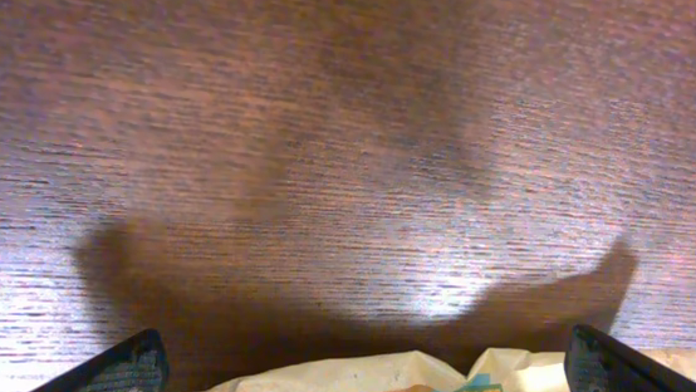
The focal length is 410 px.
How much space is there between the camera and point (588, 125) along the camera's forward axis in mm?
104

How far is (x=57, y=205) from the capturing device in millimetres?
104

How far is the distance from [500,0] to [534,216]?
0.192ft

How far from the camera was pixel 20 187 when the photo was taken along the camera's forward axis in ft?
0.33

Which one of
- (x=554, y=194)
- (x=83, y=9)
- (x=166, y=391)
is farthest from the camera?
(x=166, y=391)

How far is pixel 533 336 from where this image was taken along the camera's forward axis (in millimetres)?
133

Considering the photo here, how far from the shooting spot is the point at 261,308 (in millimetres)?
121

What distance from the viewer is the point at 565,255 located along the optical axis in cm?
12.0

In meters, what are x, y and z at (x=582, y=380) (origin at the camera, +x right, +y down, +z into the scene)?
(0.052, 0.041, 0.086)

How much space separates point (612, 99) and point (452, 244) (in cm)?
5.6

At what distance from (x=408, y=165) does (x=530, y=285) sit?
0.06 metres

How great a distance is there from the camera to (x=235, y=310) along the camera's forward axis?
12.1cm

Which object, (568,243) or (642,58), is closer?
(642,58)

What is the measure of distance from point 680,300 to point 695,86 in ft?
0.25

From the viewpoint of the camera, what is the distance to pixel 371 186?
0.351 feet

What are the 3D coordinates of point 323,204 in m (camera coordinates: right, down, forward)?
(-0.006, 0.002, 0.108)

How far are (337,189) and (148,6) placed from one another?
57mm

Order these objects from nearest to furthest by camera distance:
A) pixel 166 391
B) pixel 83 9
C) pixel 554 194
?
1. pixel 83 9
2. pixel 554 194
3. pixel 166 391

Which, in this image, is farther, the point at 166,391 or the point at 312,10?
the point at 166,391

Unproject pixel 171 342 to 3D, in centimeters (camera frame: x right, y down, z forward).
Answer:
(-5.3, 4.4, 12.4)

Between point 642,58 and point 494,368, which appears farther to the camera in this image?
point 494,368

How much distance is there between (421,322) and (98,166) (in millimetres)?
99

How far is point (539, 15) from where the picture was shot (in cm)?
9.2
